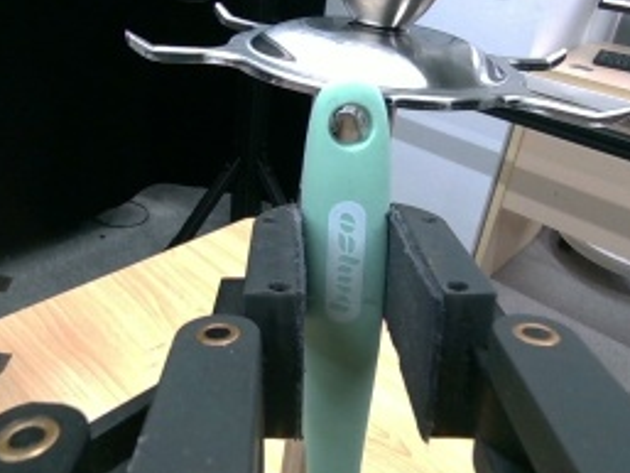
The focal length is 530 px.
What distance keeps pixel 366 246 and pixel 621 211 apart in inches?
57.79

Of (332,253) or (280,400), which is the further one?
(332,253)

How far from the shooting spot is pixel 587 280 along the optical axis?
6.037ft

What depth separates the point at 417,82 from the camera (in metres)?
0.133

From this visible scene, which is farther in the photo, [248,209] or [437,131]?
[248,209]

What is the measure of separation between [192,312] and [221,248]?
0.144 meters

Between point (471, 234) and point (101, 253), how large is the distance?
1.149 metres

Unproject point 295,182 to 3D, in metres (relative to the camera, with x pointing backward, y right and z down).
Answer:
(-1.760, -0.066, -0.180)

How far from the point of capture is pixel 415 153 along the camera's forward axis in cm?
166.3

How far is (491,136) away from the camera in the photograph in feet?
4.883

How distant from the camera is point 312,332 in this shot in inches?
4.58

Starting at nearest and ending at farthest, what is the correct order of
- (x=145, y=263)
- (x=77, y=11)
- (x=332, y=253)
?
(x=332, y=253), (x=145, y=263), (x=77, y=11)

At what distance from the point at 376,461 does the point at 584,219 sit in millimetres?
1169

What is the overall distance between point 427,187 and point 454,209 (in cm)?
10.8

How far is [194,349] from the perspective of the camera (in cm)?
6.7

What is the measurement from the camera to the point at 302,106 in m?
1.626

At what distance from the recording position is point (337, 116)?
3.89 inches

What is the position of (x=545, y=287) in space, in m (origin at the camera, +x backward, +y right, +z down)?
(-1.777, 0.756, 0.167)

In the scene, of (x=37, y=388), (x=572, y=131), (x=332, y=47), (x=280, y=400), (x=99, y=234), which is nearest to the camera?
(x=280, y=400)

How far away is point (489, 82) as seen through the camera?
0.462ft

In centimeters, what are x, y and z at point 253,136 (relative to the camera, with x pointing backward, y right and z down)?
(-169.1, -19.7, -32.4)

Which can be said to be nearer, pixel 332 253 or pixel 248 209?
pixel 332 253

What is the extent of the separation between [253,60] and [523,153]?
1.461 metres
